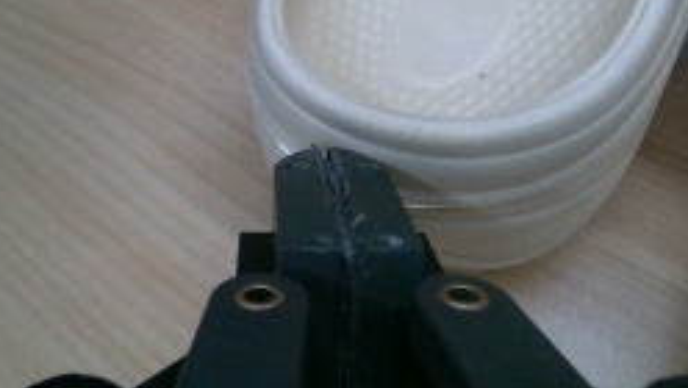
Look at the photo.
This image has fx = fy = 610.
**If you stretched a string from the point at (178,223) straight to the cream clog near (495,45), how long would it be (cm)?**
9.7 centimetres

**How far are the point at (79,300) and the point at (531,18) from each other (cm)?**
13.4 centimetres

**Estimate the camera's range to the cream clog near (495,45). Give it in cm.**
12.5 centimetres

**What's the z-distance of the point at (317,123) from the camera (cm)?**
10.4 centimetres

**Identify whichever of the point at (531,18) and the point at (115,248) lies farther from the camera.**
the point at (115,248)

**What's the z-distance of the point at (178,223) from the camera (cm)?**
16.9 centimetres

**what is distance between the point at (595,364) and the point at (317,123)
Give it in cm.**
8.7 centimetres

